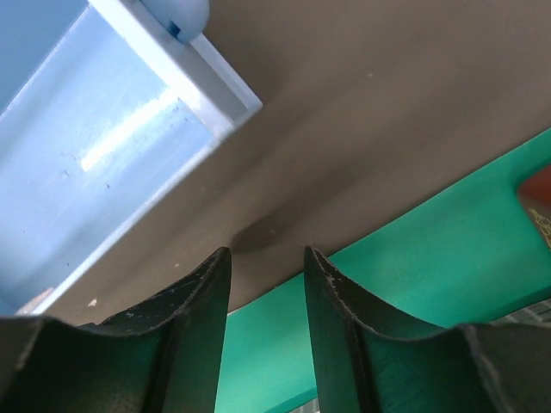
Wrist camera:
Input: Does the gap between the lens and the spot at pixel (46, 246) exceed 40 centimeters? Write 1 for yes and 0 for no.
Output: 0
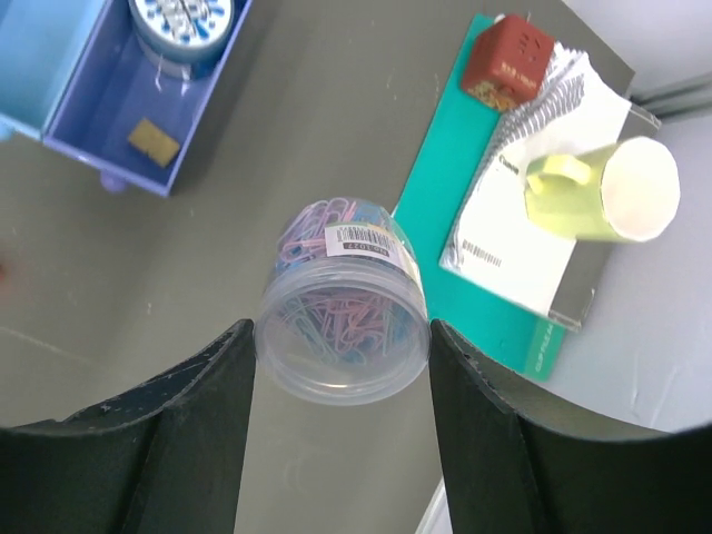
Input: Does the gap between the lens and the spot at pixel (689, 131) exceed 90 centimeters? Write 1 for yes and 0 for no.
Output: 0
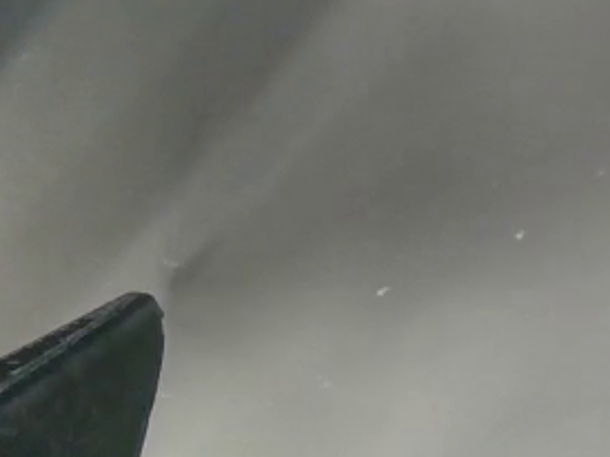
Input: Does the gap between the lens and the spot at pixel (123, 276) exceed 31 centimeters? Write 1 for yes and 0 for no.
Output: 0
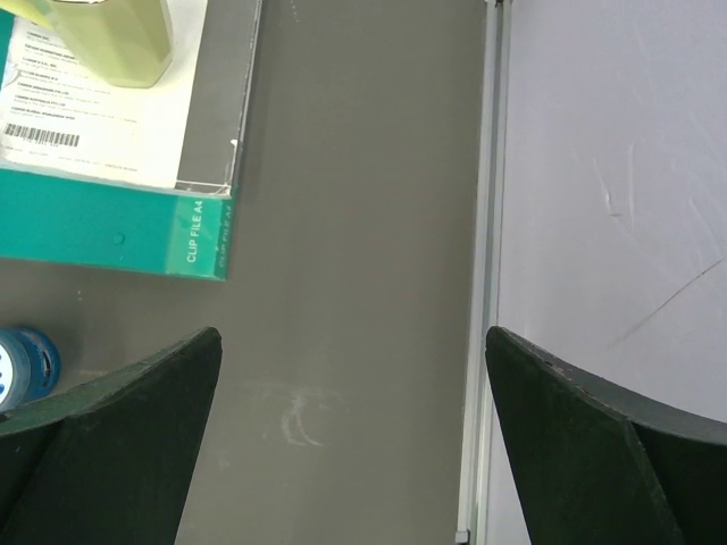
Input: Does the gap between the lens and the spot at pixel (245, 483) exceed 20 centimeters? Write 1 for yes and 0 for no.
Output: 1
